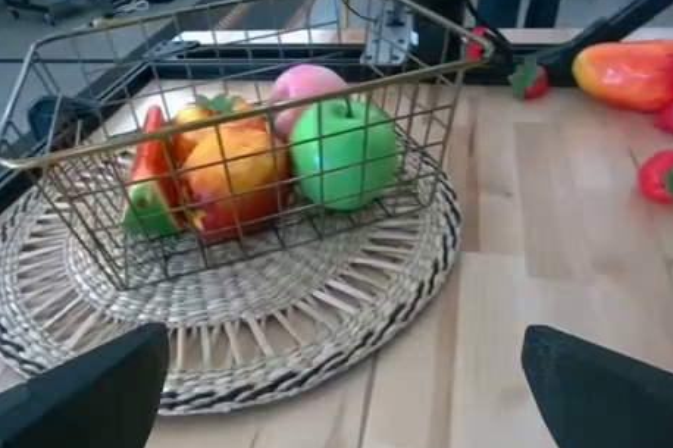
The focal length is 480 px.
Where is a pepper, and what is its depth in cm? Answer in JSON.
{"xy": [639, 69], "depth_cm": 43.1}
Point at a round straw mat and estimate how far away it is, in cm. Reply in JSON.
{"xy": [271, 345], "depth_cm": 29.8}
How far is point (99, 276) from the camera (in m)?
0.36
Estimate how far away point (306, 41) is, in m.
0.67
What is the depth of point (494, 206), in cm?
37.8
